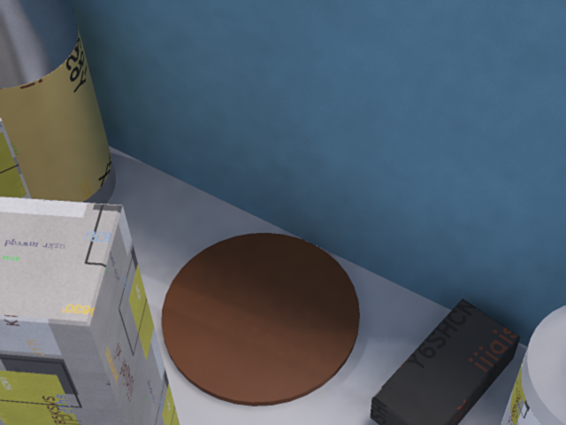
Which of the coaster at pixel column 260, row 319 and the surface at column 553, row 41 is the camera farther from? coaster at pixel column 260, row 319
Please give distance of the surface at column 121, row 152 from the box at pixel column 447, row 371. [inches] Number only. 8.8
Which is the closer of the two, the surface at column 121, row 152 or the box at pixel column 447, row 371? box at pixel column 447, row 371
Find the real distance, not the image one, between the coaster at pixel column 260, row 319 and the surface at column 233, row 320. [inches] Number only. 0.5
What's the distance to the surface at column 433, row 73 from the camera position? [inches] Number only. 13.7
Give me the range from the camera to the surface at column 99, row 257. [inches] Number only. 9.3
Which is the far one, the surface at column 373, row 119 or the surface at column 233, row 320? surface at column 233, row 320
